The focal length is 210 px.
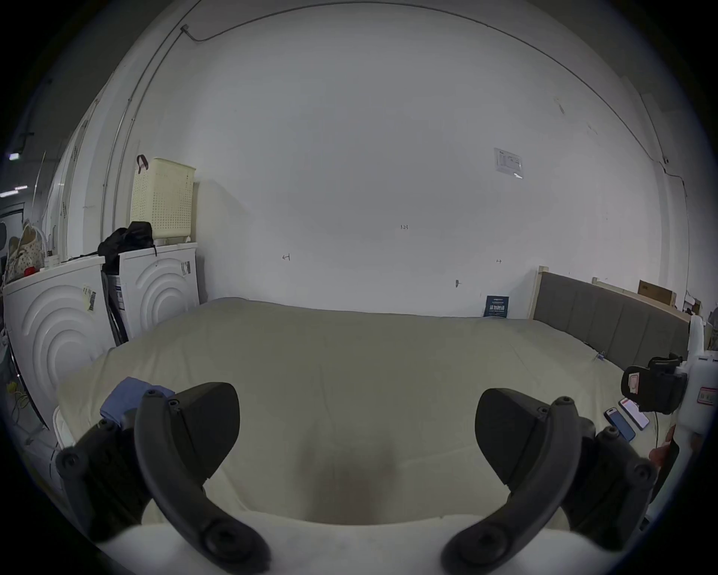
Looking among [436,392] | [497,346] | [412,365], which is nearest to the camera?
[436,392]

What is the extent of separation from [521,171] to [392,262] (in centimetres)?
107.3

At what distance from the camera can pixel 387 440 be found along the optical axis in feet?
1.132

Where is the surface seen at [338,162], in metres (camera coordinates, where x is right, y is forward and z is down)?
(-0.115, 1.016, -0.680)

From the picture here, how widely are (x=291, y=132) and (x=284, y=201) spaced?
43.5cm

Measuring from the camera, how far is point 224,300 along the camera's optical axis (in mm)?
1113

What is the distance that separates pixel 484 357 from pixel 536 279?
0.870 m

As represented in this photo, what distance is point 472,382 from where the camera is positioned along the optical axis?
0.522 metres

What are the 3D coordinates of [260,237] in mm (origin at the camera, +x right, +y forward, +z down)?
(-574, 1123, -295)

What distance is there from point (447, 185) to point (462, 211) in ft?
0.543

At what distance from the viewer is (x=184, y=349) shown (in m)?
0.547

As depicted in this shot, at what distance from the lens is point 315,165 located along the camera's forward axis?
1.023 meters

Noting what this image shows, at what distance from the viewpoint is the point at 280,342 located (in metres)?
0.706

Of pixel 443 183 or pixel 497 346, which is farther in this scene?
pixel 443 183

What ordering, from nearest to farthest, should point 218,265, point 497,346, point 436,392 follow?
point 436,392
point 497,346
point 218,265

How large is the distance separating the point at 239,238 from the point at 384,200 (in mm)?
875

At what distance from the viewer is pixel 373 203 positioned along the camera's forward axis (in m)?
1.061

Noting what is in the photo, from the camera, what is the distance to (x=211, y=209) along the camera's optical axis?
1.093 meters

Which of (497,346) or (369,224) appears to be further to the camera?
(369,224)

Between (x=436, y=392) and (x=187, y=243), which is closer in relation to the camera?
(x=436, y=392)

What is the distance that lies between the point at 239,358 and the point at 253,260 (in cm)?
74.4

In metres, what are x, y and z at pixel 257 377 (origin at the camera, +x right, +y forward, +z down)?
(-0.274, 0.498, 0.241)

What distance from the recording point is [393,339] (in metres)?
0.805
